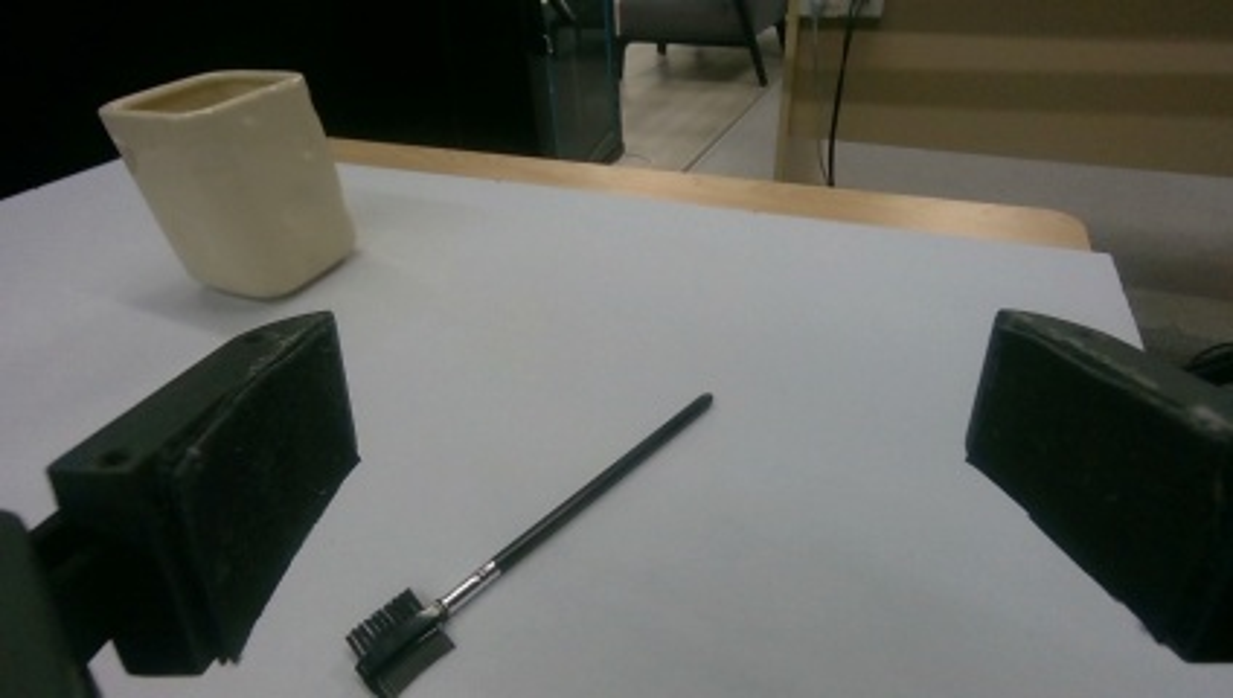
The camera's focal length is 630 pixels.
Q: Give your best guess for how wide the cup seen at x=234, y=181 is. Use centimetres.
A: 10.0
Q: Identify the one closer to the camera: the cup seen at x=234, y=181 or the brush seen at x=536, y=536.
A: brush
